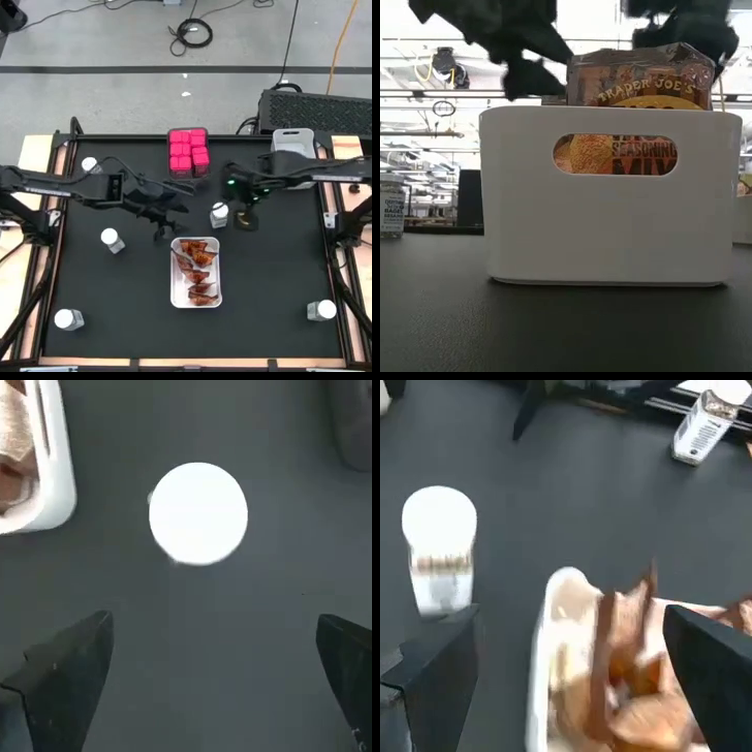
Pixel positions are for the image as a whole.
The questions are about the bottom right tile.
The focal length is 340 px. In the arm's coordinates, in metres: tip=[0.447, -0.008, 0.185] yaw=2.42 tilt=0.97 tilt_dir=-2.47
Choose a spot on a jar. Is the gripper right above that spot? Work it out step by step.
Jar: pixel (438, 548)
Spot straight below the gripper: (498, 724)
Error right in the picture ≈ -0.055 m
Error up in the picture ≈ 0.078 m
Picture right, in the arm's axes = (cos(yaw), sin(yaw)) = (cos(2.42), sin(2.42)) = (-0.751, 0.661)
Picture up, in the arm's axes = (-sin(yaw), cos(yaw)) = (-0.661, -0.751)
Move = error right * picture right + error up * picture up = -0.055 * (-0.751, 0.661) + 0.078 * (-0.661, -0.751) = (-0.010, -0.095) m
Target = tip + move = (0.447, -0.008) + (-0.010, -0.095) = (0.437, -0.103) m
Distance to move = sqrt((-0.010)^2 + (-0.095)^2) = 0.096 m
Lined up (within 0.02 m)? 0.096 >= 0.02, so no
